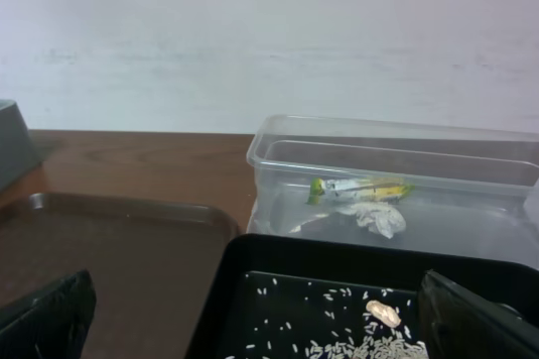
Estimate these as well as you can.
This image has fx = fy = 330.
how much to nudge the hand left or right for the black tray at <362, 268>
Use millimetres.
Right: 101 mm.
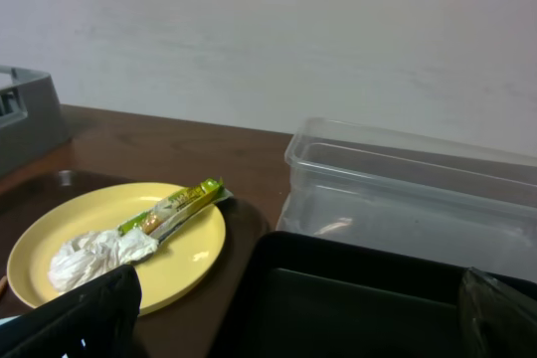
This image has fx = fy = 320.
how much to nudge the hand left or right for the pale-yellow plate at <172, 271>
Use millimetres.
Left: 115 mm.
